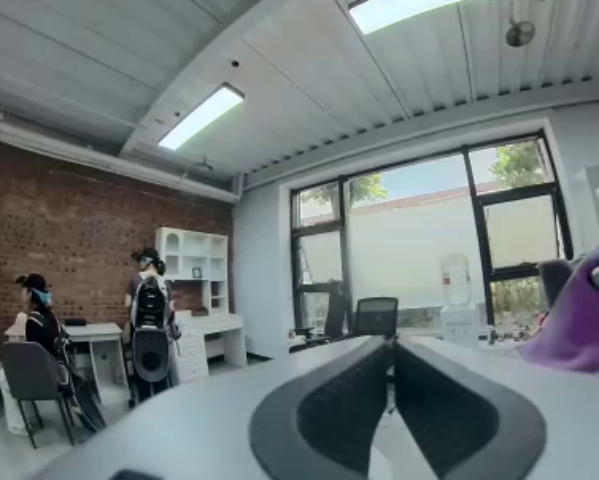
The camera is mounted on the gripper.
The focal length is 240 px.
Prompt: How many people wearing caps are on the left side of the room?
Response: Two

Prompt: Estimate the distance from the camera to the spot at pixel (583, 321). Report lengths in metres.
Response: Estimated at 0.13 m.

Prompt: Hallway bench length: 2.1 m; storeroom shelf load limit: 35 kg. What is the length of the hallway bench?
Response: 2.1 m

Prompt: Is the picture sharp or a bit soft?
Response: A bit soft

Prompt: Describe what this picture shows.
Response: A wide-angle view of an office-like room with a gripper in the foreground, people in caps near white desks, a brick wall, chairs, a water dispenser and a large window.

